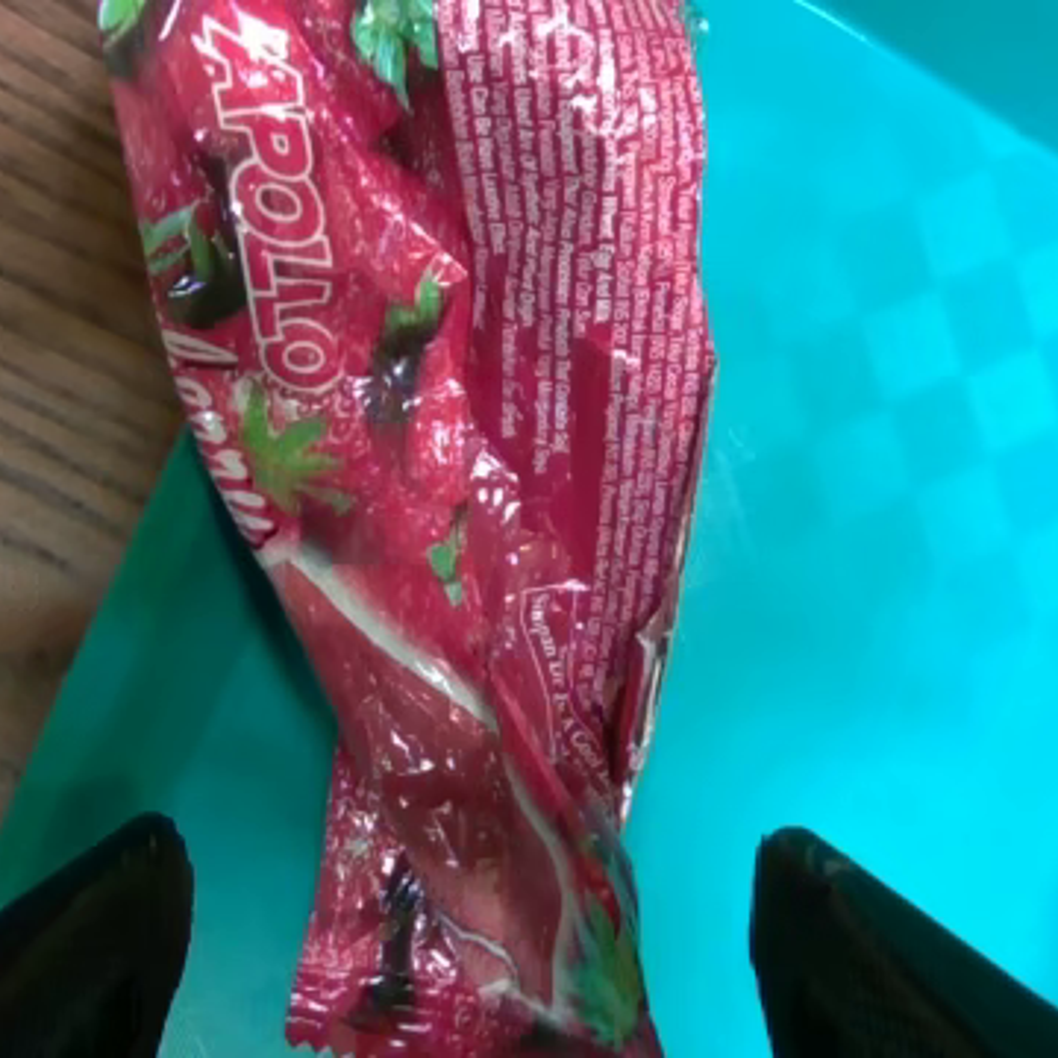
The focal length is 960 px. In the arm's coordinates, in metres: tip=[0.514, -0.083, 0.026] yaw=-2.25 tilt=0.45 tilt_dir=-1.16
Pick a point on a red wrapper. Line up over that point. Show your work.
Red wrapper: at (418, 163)
Where the gripper would land: (454, 843)
Error right in the image ≈ -0.005 m
Error up in the image ≈ 0.069 m
Image right, in the arm's axes = (cos(yaw), sin(yaw)) = (cos(-2.25), sin(-2.25)) = (-0.628, -0.778)
Image up, in the arm's axes = (-sin(yaw), cos(yaw)) = (0.778, -0.628)
Move = error right × image right + error up × image up = -0.005 × (-0.628, -0.778) + 0.069 × (0.778, -0.628) = (0.057, -0.039) m
New position = tip + move = (0.514, -0.083) + (0.057, -0.039) = (0.571, -0.122) m
Length of the move = √(0.057² + (-0.039)²) = 0.069 m
Lined up before the move (within 0.02 m)? 0.069 ≥ 0.02, so no
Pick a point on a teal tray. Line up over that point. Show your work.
Teal tray: at (1050, 592)
Where the gripper would land: (454, 843)
Error right in the image ≈ 0.094 m
Error up in the image ≈ 0.023 m
Image right, in the arm's axes = (cos(yaw), sin(yaw)) = (cos(-2.25), sin(-2.25)) = (-0.628, -0.778)
Image up, in the arm's axes = (-sin(yaw), cos(yaw)) = (0.778, -0.628)
Move = error right × image right + error up × image up = 0.094 × (-0.628, -0.778) + 0.023 × (0.778, -0.628) = (-0.041, -0.088) m
New position = tip + move = (0.514, -0.083) + (-0.041, -0.088) = (0.473, -0.171) m
Length of the move = √((-0.041)² + (-0.088)²) = 0.097 m
Lined up before the move (within 0.02 m)? 0.097 ≥ 0.02, so no
